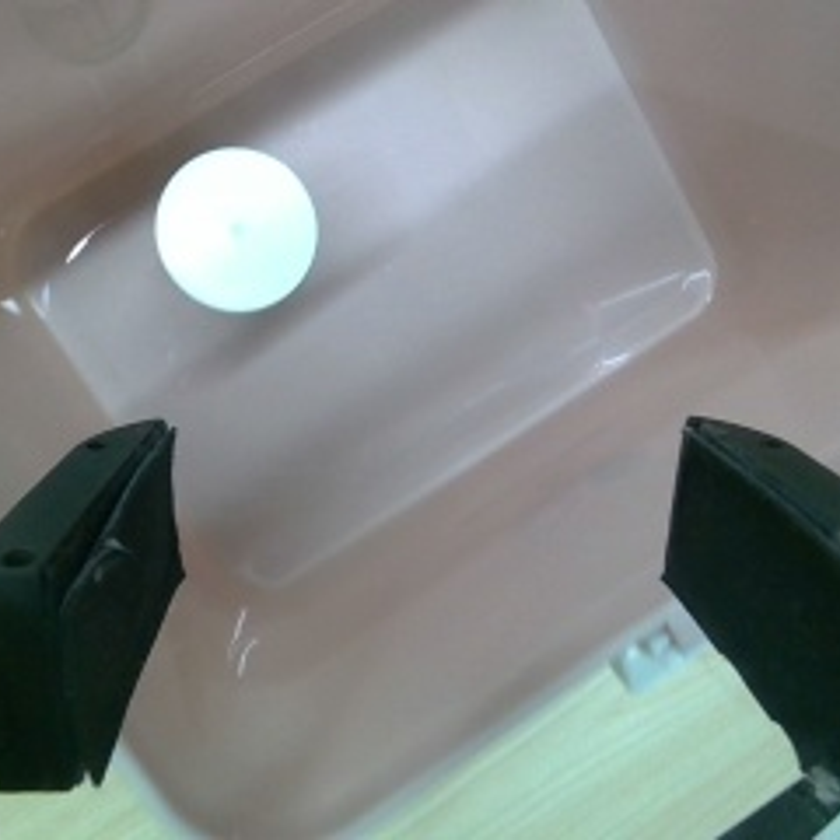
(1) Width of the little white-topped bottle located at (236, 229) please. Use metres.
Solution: It's about 0.039 metres across.
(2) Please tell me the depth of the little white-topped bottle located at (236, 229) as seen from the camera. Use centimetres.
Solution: Roughly 18.7 centimetres.
